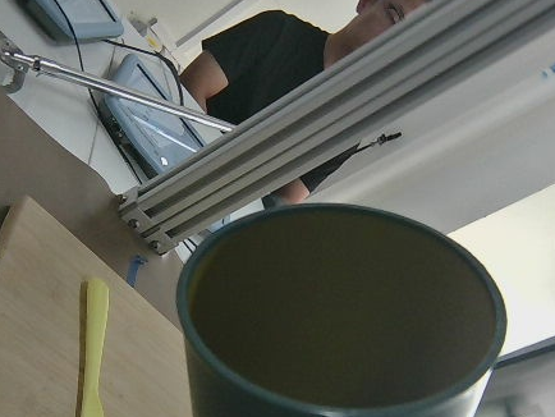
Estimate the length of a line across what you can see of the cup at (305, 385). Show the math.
Physical size ≈ 6.7 cm
Endpoints: (189, 385), (484, 385)
Apparent size = 484 - 189 = 295 px
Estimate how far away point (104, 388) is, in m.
0.455
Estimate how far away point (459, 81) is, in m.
0.462
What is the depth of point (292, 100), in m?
0.505
